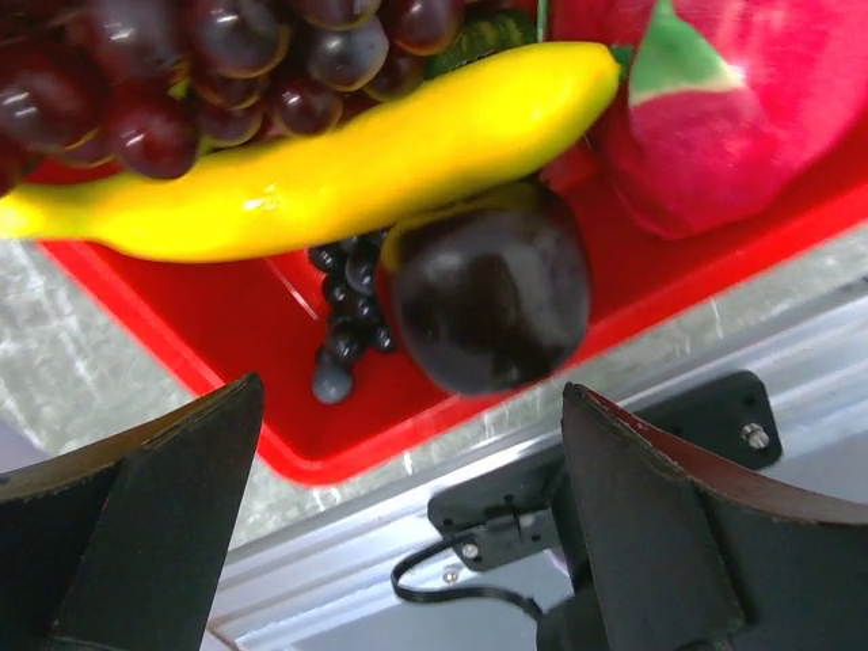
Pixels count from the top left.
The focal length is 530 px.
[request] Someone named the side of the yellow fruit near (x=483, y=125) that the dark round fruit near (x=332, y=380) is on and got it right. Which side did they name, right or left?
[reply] left
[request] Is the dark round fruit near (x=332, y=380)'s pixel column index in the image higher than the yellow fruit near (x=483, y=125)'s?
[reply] no
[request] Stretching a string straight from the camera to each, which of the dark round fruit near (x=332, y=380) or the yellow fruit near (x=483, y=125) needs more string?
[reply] the dark round fruit
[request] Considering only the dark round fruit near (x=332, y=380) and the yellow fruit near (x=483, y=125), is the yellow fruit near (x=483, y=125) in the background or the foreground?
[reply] the foreground
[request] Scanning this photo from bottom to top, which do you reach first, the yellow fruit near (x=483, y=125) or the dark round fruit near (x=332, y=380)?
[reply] the dark round fruit
